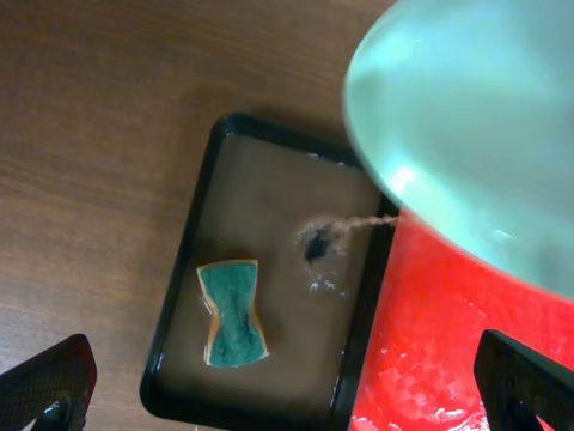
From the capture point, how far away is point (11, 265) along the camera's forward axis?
34.6 centimetres

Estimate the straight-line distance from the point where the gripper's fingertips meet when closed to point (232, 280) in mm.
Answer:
258

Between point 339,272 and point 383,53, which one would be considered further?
point 339,272

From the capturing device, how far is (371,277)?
0.38 meters

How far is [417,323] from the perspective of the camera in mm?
402

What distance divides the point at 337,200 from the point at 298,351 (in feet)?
0.51

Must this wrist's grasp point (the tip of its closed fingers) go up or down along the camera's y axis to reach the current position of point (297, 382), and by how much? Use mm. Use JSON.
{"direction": "down", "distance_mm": 129}

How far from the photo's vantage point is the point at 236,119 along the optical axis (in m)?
0.36

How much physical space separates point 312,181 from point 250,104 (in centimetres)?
10.0

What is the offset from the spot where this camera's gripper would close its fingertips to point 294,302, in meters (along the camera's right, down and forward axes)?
(0.008, 0.051, 0.287)

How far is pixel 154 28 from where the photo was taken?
38.4 cm

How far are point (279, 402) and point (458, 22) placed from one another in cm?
34.8

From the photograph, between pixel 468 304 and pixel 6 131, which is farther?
pixel 468 304

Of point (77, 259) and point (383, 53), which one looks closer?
point (383, 53)

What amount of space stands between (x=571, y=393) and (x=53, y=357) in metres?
0.10

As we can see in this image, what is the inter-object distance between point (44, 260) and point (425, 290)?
0.37m

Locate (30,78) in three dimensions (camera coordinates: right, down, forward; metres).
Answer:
(-0.241, -0.128, 0.361)

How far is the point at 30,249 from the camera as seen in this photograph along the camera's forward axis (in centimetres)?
35.0

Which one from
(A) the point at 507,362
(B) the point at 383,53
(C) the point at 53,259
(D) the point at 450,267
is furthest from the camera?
(D) the point at 450,267

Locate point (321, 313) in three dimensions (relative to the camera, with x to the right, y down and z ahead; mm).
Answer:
(34, 97, 386)

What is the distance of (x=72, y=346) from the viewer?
87 mm

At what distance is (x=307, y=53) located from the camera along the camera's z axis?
408 mm

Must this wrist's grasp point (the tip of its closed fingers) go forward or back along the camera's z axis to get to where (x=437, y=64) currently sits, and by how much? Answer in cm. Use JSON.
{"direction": "forward", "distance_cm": 7.4}

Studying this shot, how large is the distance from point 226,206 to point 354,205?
0.425 ft

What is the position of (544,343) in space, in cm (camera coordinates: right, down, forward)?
(28.5, 14.1, 42.4)

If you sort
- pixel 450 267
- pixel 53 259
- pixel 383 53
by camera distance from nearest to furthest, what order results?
pixel 383 53, pixel 53 259, pixel 450 267

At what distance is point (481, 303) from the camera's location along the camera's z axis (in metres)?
0.41
